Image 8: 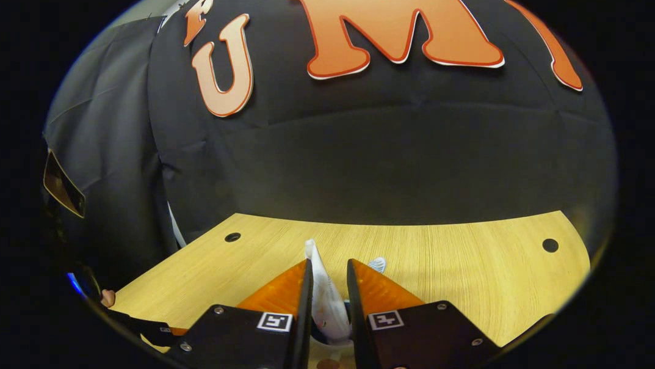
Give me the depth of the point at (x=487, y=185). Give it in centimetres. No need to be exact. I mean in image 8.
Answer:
29
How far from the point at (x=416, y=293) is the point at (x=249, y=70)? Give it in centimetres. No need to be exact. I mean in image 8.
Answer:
60
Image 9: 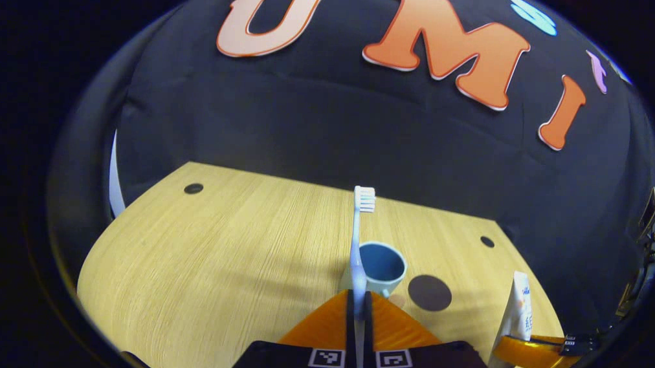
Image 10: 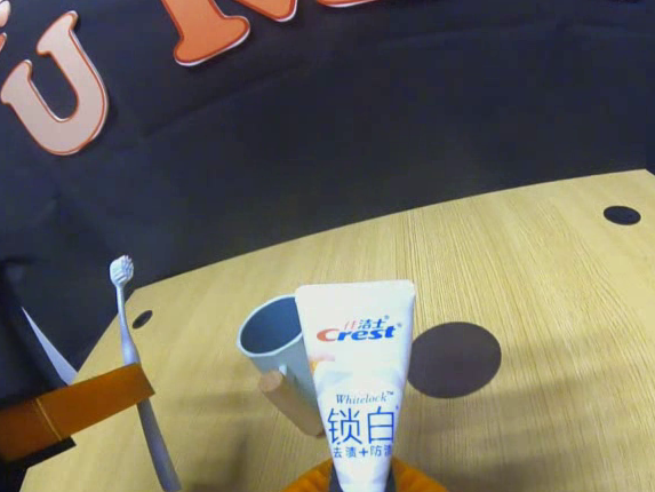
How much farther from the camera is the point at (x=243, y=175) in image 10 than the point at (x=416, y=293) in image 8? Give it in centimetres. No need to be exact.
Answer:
34
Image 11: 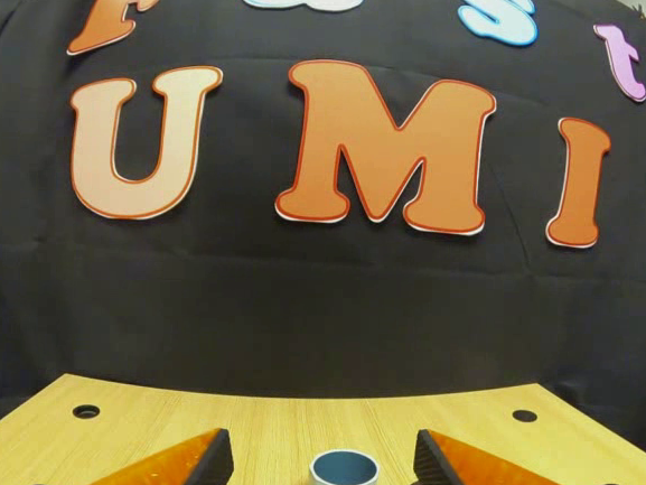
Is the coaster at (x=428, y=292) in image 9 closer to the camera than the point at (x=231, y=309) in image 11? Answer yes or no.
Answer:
Yes.
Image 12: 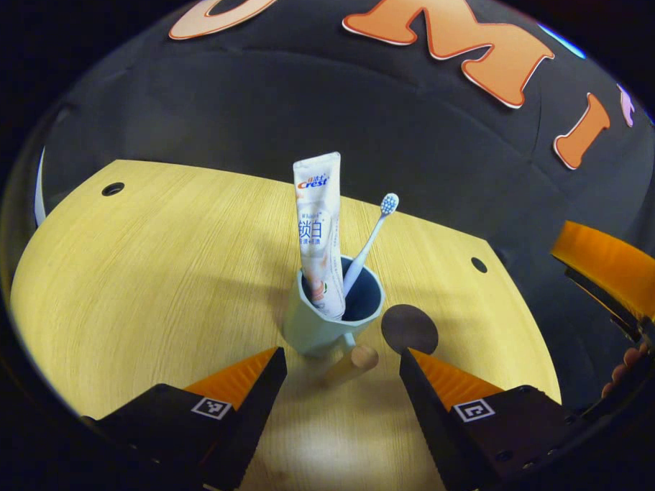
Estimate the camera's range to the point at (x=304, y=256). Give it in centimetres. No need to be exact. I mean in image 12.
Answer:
17
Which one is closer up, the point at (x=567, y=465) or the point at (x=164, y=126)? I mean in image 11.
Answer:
point at (x=567, y=465)
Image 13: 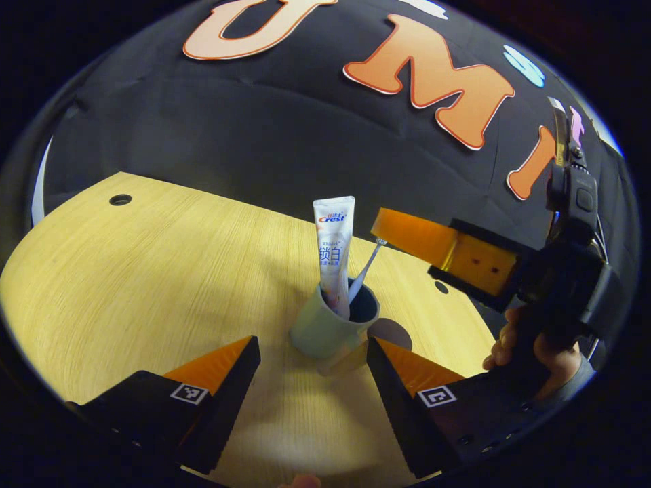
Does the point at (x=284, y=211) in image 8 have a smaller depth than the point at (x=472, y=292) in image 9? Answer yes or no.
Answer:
No.
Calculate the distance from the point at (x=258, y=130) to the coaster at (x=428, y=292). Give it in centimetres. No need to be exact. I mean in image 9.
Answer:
58
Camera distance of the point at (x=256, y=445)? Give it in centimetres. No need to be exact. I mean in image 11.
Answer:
44
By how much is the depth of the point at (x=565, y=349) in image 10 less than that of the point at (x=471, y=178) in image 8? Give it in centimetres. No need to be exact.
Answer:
5
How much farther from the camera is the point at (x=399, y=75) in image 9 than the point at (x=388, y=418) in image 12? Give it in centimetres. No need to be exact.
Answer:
23
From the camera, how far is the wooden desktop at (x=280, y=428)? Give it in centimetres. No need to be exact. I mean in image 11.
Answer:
50
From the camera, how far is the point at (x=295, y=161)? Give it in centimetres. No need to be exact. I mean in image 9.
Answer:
55
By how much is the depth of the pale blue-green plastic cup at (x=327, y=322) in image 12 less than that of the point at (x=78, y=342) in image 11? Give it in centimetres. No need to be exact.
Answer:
40
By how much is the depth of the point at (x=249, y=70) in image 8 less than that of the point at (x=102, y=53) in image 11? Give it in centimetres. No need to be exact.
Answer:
15
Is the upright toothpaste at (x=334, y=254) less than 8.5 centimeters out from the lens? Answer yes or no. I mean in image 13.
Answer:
No.
